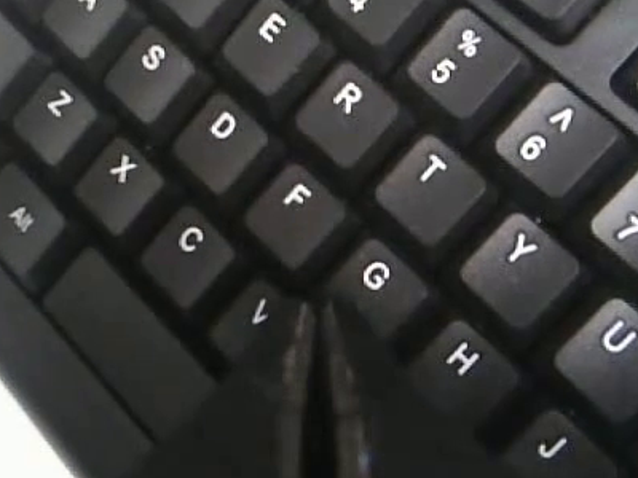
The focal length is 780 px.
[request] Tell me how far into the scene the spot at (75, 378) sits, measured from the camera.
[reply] 15.5cm
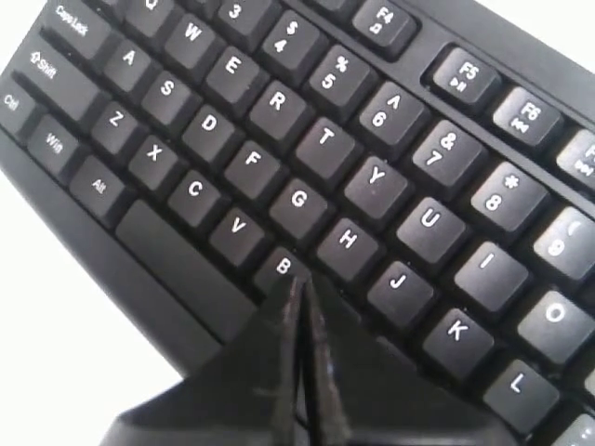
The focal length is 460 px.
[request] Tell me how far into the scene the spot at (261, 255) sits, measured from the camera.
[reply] 14.1cm
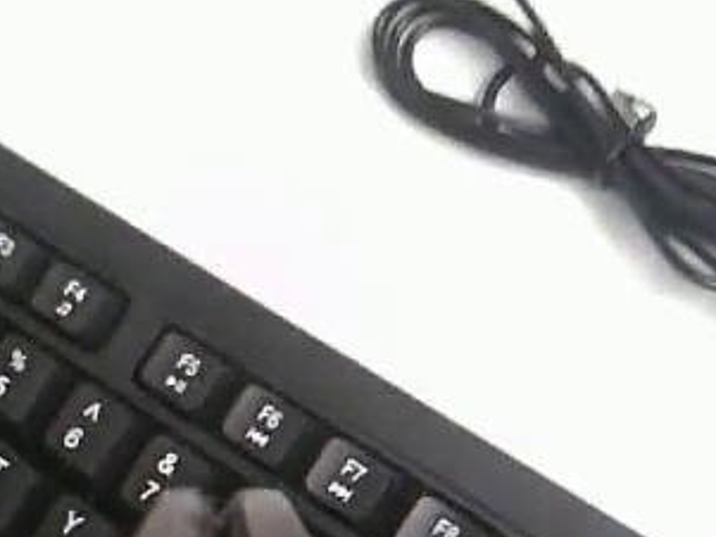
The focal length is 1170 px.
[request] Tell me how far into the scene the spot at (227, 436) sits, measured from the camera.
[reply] 22.1cm
